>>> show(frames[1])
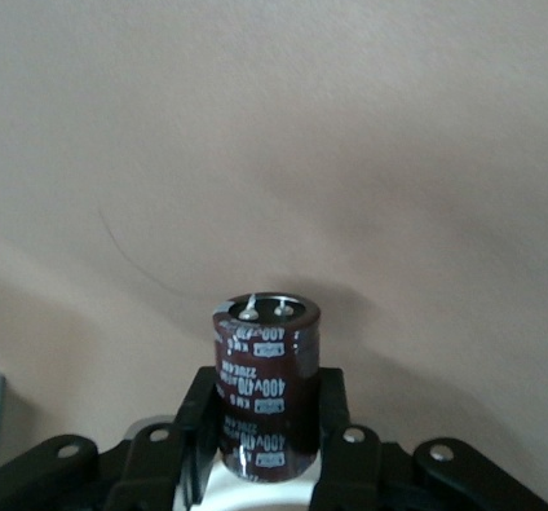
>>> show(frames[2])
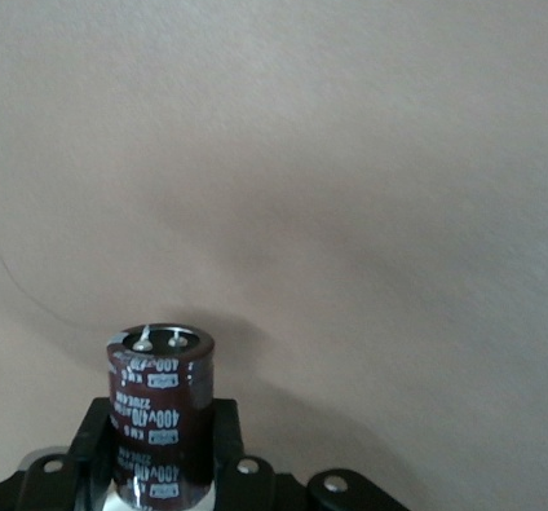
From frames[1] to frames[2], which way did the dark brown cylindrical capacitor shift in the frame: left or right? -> left
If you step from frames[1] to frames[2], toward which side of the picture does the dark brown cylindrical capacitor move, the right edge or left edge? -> left edge
